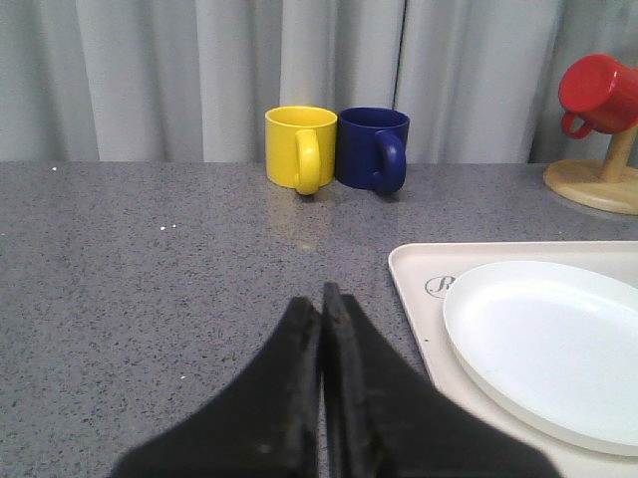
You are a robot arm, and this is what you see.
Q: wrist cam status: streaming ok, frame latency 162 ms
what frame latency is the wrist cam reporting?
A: The wrist cam is reporting a frame latency of 162 ms.
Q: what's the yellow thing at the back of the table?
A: It's a yellow mug.
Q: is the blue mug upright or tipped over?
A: upright
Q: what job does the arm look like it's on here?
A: probably hanging mugs on a stand
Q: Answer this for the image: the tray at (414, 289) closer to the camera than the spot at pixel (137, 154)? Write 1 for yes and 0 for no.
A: 1
